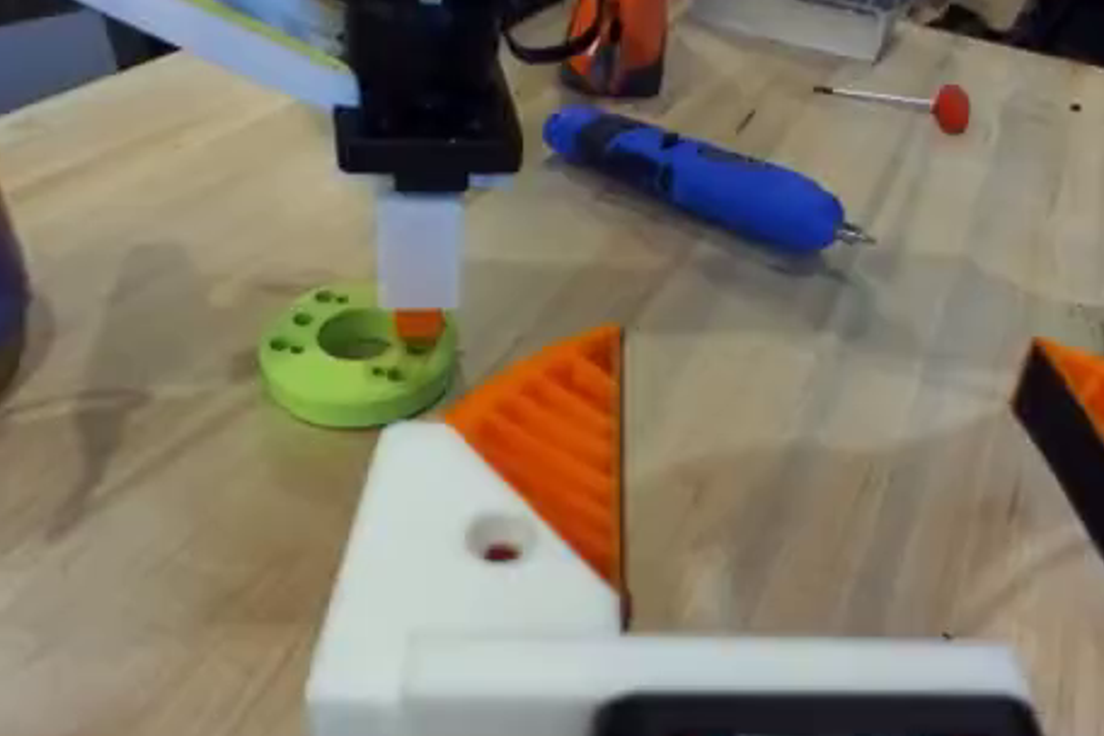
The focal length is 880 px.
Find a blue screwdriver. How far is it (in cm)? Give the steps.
Location: (742, 192)
Edges: (546, 130), (870, 238)
Apparent span = √((870 − 546)² + (238 − 130)²) = 342 px
Real span ≈ 22.1 cm
Distance = focal length × real span ÷ apparent span = 880 × 22.1 ÷ 342 = 56.9 cm
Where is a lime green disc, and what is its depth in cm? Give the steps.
Location: (347, 378)
Edges: (260, 355), (453, 355)
Apparent span = 453 − 260 = 193 px
Real span ≈ 8.5 cm
Distance = focal length × real span ÷ apparent span = 880 × 8.5 ÷ 193 = 38.8 cm
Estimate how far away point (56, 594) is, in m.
0.31
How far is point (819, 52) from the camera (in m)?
0.82
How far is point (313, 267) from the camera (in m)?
0.48
